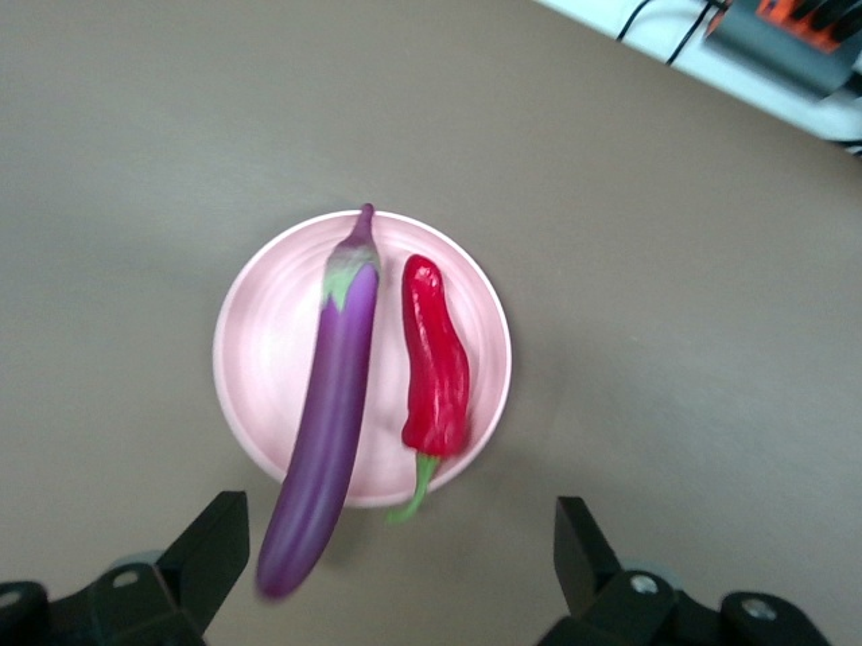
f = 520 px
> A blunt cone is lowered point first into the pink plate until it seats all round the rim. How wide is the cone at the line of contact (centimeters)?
18.9
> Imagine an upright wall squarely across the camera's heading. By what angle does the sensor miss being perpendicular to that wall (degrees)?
3
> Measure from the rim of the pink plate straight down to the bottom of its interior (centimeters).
2.2
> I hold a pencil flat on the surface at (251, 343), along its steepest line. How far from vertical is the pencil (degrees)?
59
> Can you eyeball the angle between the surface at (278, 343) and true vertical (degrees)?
86
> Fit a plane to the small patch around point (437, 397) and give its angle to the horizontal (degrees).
8
